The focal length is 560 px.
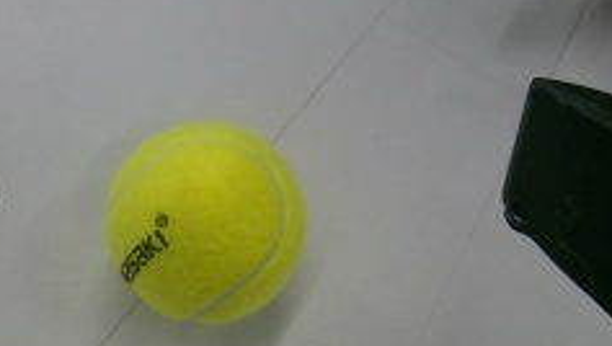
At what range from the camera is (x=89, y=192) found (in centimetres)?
21.4

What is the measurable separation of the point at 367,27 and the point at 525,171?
226 millimetres

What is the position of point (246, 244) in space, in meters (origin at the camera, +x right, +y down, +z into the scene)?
(-0.018, 0.020, 0.162)

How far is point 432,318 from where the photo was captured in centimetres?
22.9

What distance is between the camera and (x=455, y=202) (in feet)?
0.860

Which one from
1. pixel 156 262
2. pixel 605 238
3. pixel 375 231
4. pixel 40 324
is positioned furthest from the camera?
pixel 375 231

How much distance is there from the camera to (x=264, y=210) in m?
0.166

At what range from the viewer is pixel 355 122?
0.270m

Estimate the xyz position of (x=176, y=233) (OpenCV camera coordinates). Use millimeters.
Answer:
(-37, 17, 157)

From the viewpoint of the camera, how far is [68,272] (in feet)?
0.644

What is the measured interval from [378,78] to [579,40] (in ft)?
0.446

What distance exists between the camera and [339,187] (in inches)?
9.81

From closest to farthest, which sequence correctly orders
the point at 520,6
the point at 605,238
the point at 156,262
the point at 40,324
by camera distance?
1. the point at 605,238
2. the point at 156,262
3. the point at 40,324
4. the point at 520,6

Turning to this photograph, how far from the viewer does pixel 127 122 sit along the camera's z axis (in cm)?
23.5

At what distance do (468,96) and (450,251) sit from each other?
0.300 feet

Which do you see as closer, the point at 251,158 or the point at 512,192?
the point at 512,192

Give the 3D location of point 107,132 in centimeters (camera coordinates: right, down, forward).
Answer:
(-8.5, -1.7, 23.0)

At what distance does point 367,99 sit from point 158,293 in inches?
6.06

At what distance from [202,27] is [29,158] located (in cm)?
11.0

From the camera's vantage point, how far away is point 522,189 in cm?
9.6

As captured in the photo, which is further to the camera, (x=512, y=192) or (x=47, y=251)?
(x=47, y=251)

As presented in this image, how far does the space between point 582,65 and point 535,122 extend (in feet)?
0.899

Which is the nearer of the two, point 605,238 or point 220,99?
point 605,238
